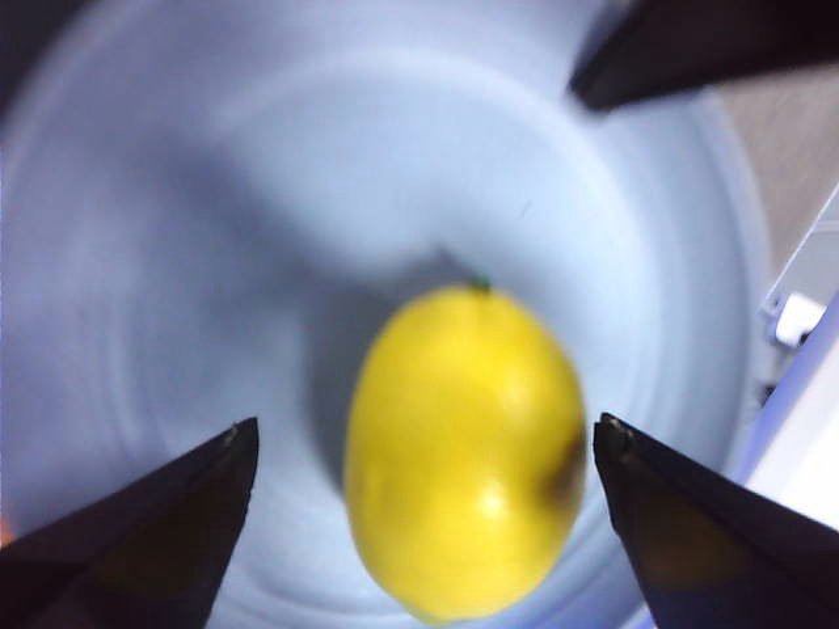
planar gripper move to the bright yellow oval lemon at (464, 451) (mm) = 8 to the right, 8 down
